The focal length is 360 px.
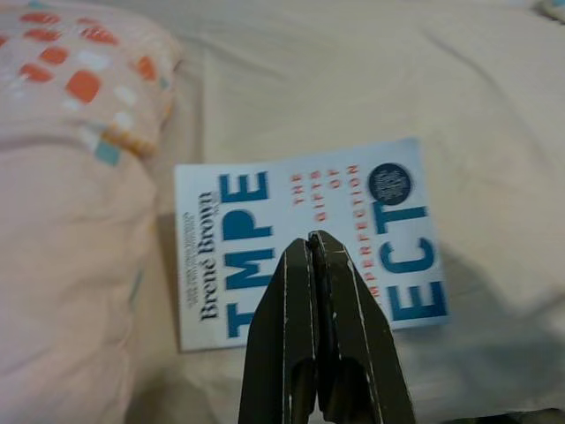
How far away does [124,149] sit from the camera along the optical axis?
0.973 feet

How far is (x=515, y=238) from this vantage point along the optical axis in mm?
313

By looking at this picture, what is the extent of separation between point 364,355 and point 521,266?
29.2 cm

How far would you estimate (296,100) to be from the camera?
0.480 m

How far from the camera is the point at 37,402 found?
0.169 m

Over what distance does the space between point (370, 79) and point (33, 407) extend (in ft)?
1.642

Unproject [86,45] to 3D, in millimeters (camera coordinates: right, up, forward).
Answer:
(-184, 155, 335)

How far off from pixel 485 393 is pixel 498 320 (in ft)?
0.176

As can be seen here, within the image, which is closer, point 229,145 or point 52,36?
point 52,36

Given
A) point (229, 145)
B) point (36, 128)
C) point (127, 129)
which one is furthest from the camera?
point (229, 145)

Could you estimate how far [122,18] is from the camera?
0.447 metres

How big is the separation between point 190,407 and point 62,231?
0.493 ft

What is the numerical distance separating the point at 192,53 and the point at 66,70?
0.320 meters

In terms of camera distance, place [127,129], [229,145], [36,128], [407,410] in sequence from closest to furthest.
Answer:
[407,410] → [36,128] → [127,129] → [229,145]

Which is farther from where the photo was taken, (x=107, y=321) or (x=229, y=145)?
(x=229, y=145)

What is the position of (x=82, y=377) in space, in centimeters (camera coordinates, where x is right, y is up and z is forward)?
(-10.4, -8.5, 18.5)

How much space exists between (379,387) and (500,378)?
261 millimetres

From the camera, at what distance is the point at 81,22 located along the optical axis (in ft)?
1.206

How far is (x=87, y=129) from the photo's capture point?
27.4 centimetres

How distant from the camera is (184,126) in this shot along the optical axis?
444mm

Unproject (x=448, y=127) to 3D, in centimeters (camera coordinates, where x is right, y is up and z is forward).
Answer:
(19.1, 9.9, 42.4)

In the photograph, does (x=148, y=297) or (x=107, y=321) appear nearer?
(x=107, y=321)

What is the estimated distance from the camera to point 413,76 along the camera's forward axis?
517 mm
